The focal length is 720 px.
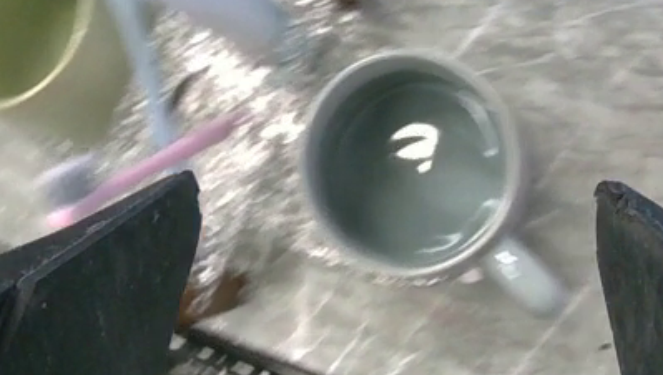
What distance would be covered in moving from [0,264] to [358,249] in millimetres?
204

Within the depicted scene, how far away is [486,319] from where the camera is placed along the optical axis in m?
0.36

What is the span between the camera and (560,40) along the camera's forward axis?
361 millimetres

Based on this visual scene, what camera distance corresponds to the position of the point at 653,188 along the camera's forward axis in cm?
34.8

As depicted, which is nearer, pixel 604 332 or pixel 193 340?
pixel 604 332

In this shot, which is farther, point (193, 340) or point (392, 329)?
point (193, 340)

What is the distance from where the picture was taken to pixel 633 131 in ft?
1.15

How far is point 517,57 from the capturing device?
366mm

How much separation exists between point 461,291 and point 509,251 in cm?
8.7

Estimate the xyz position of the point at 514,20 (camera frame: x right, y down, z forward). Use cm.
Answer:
(9.7, -8.8, 36.7)

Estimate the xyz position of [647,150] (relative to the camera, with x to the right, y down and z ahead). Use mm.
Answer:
(160, -18, 349)

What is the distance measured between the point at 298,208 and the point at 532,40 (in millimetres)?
152

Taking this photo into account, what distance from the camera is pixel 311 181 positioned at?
0.30 m

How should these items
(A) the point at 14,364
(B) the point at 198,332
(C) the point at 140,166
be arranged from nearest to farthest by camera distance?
(A) the point at 14,364, (C) the point at 140,166, (B) the point at 198,332

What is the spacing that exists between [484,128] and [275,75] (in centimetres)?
11.8

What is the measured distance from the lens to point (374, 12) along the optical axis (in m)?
0.39

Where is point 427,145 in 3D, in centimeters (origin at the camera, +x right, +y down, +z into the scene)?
(5.0, -2.2, 36.6)

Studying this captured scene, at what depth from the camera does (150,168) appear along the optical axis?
0.887 feet

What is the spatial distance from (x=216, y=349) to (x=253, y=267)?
1.80 inches

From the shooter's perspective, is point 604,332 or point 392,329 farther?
point 392,329

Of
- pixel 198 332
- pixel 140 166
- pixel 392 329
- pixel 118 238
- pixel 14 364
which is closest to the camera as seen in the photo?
pixel 14 364

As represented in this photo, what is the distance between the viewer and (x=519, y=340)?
14.19 inches
